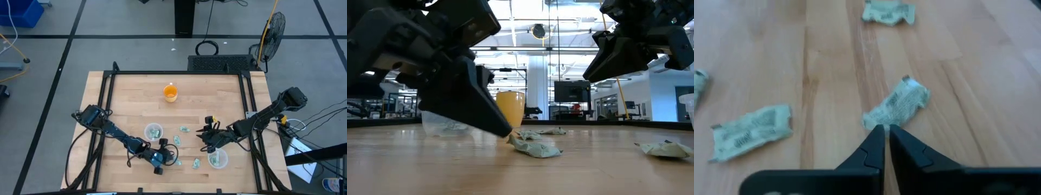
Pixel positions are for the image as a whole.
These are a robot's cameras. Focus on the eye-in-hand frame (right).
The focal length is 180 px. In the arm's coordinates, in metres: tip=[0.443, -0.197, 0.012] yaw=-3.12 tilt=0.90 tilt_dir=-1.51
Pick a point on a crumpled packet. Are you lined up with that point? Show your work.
Crumpled packet: pixel (897, 104)
Spot straight below the gripper: (884, 137)
Error right in the picture ≈ 0.009 m
Error up in the picture ≈ 0.020 m
Picture right, in the arm's axes = (cos(yaw), sin(yaw)) = (cos(-3.12), sin(-3.12)) = (-1.000, -0.022)
Picture up, in the arm's axes = (-sin(yaw), cos(yaw)) = (0.022, -1.000)
Move = error right · picture right + error up · picture up = 0.009 · (-1.000, -0.022) + 0.020 · (0.022, -1.000) = (-0.009, -0.020) m
New position = tip + move = (0.443, -0.197) + (-0.009, -0.020) = (0.434, -0.217) m
Distance to move = √((-0.009)² + (-0.020)²) = 0.022 m
Lined up (within 0.02 m)? 0.022 ≥ 0.02, so no
